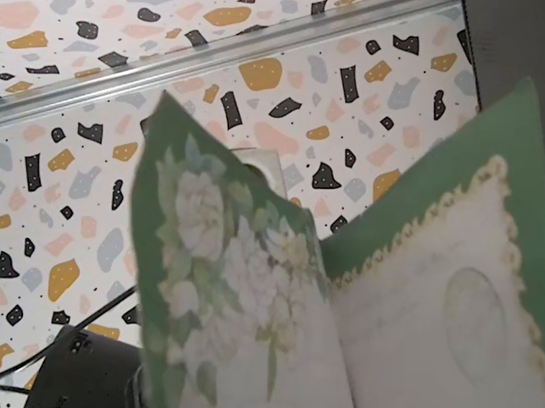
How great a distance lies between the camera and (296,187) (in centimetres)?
85.2

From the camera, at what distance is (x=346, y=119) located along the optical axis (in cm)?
84.8

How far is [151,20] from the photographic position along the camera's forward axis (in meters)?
0.754

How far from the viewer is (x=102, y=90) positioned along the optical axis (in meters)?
0.878

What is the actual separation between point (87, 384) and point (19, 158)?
71.6 cm

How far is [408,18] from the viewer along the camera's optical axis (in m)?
0.839

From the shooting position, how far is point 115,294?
87.7 cm

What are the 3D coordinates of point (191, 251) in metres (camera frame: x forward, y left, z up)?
(0.120, 0.016, -0.009)

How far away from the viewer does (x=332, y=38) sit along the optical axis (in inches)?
33.69

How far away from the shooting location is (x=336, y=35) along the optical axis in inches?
33.53

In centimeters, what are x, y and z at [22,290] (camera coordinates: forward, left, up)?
(89.8, 37.1, -11.7)

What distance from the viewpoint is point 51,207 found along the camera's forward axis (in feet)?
2.946

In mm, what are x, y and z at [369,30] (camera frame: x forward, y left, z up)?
(851, -152, 251)

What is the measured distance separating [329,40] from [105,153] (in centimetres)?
37.9
